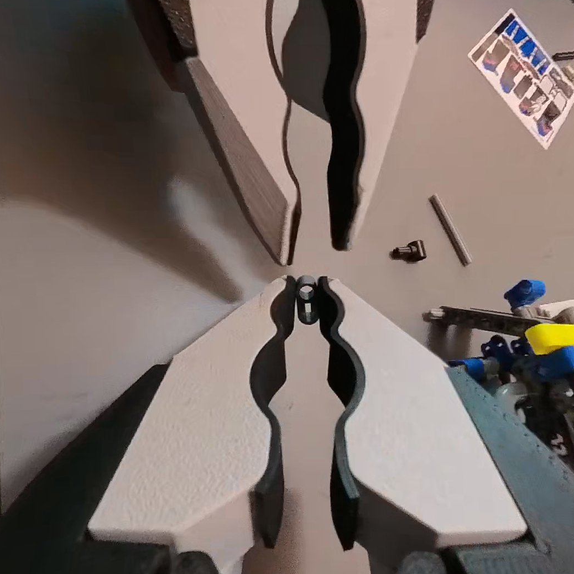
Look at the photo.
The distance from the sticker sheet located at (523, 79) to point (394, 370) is 29.7 centimetres.
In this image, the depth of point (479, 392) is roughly 8.5 centimetres.
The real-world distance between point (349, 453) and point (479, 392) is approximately 3.1 centimetres.
